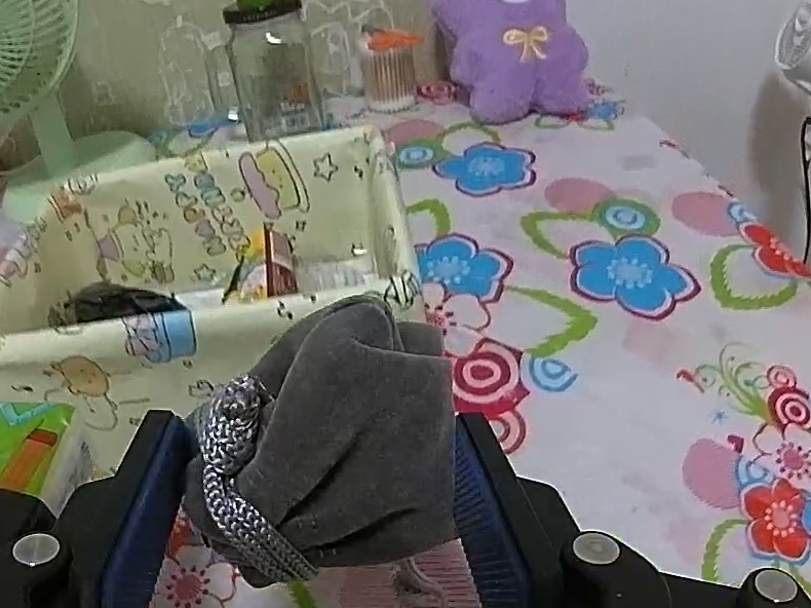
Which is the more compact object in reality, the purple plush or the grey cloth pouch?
The grey cloth pouch.

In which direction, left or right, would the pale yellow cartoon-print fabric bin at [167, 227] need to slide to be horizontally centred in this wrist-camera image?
Right.

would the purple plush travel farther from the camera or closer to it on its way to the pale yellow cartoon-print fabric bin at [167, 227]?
Closer.

